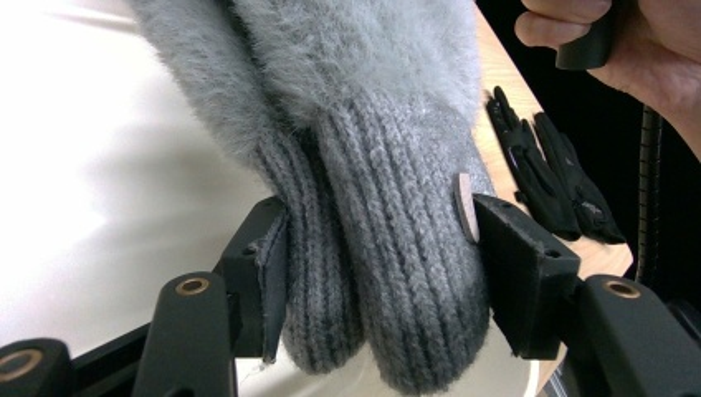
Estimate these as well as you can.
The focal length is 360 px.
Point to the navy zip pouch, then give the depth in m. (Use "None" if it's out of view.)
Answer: None
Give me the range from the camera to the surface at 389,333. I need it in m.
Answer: About 0.077 metres from the camera.
